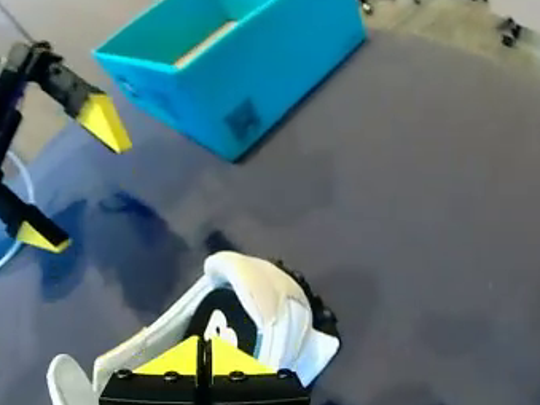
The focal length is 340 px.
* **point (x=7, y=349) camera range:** 35 centimetres.
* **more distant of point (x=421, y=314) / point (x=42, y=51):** Point (x=421, y=314).
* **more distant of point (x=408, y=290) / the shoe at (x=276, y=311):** Point (x=408, y=290).
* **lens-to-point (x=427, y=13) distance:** 181 centimetres.
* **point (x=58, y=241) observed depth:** 21 centimetres.
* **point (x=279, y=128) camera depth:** 42 centimetres.
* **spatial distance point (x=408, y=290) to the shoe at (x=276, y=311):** 13 centimetres.
